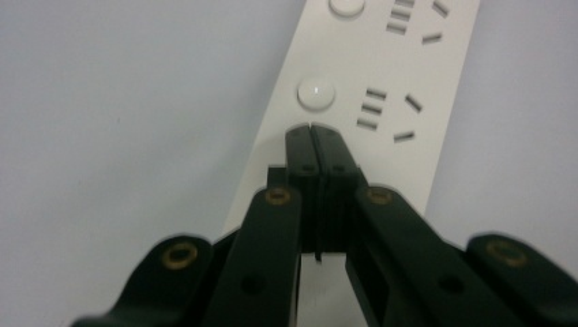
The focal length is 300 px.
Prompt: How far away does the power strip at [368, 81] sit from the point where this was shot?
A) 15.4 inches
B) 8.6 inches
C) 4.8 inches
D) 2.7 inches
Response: C) 4.8 inches

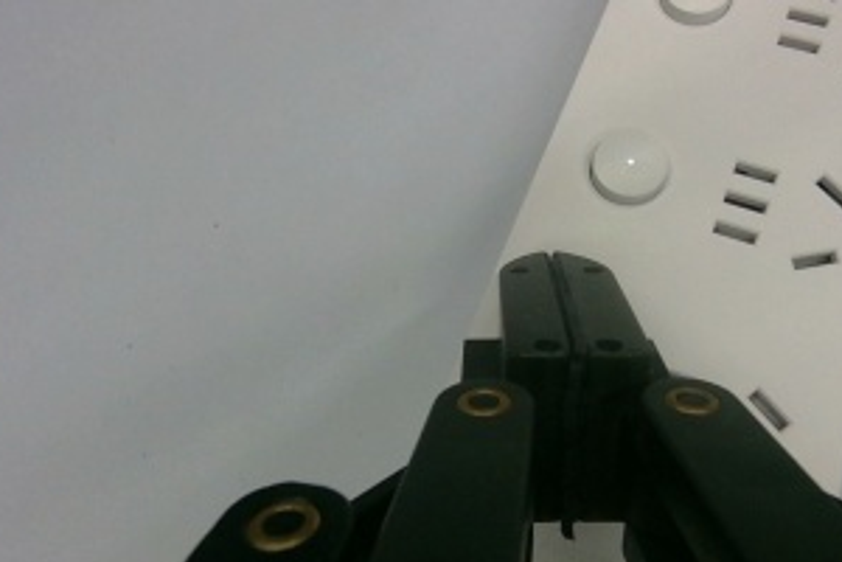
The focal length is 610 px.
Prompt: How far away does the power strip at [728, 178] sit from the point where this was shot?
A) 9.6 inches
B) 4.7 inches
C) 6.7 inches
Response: B) 4.7 inches

